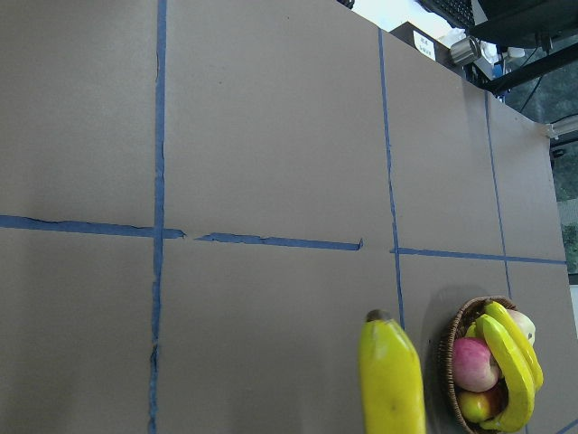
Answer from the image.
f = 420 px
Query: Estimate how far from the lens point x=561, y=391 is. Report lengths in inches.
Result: approx. 39.8 in
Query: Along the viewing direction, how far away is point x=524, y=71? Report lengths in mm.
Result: approx. 1096 mm
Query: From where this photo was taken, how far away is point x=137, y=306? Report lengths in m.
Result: approx. 0.392 m
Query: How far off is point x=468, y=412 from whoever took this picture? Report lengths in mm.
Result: approx. 644 mm
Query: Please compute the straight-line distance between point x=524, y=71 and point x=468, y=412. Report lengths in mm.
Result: approx. 887 mm
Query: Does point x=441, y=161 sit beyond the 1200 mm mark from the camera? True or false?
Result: false
